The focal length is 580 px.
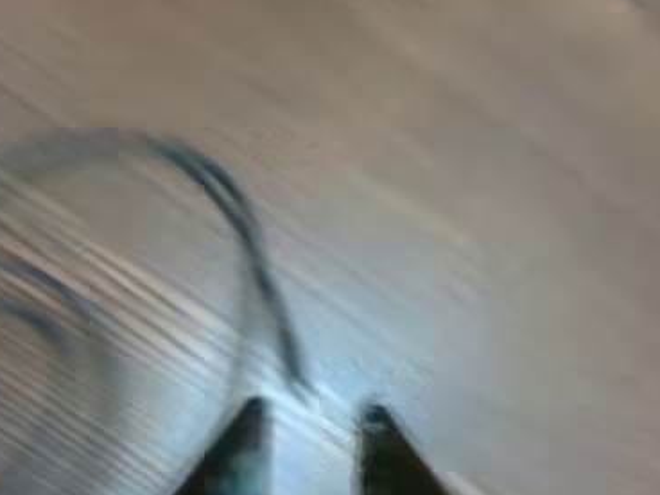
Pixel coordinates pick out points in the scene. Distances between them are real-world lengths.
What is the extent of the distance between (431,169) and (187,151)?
0.146 meters

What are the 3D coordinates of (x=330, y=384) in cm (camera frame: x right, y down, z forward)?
(0.0, 7.2, 30.9)

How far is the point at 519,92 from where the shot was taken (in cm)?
39.2

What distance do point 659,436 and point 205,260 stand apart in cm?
31.0

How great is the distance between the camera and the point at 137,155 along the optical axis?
0.295 metres

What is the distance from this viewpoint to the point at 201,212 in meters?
0.301

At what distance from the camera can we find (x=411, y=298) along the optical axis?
0.335 m

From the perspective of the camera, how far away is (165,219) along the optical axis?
0.965ft

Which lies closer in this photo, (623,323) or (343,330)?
(343,330)

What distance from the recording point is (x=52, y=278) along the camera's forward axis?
27.1cm

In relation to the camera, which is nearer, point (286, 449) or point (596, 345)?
point (286, 449)

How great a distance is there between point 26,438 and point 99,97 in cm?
16.5

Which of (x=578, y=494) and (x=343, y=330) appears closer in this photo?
(x=343, y=330)

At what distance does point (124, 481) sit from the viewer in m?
0.267

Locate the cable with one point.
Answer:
[250, 259]

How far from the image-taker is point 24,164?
0.275m

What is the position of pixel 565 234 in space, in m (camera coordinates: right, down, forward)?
(0.155, -0.009, 0.384)

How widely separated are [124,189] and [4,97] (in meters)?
0.072
